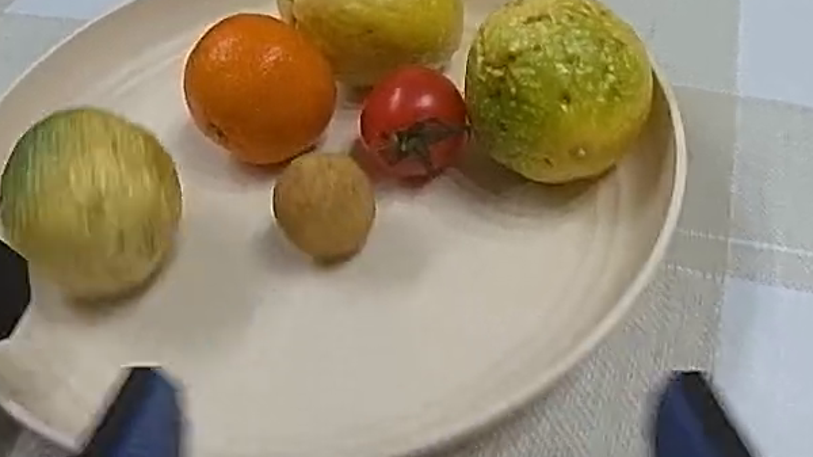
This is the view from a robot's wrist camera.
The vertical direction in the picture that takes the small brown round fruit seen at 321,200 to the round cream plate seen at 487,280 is down.
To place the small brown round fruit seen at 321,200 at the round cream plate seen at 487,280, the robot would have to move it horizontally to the right in the image.
